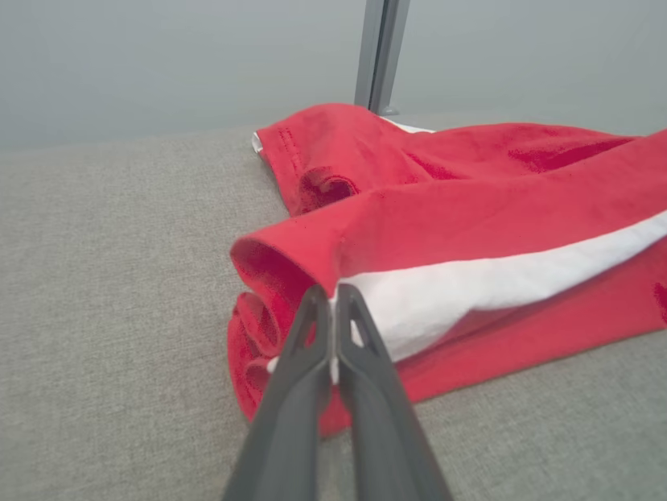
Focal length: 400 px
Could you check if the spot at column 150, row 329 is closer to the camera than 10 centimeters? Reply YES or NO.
NO.
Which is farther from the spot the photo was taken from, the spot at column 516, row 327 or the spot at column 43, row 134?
spot at column 43, row 134
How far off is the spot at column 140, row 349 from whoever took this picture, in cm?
15.2
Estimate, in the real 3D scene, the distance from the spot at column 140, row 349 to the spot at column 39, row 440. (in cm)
4.1
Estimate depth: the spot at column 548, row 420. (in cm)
14.3
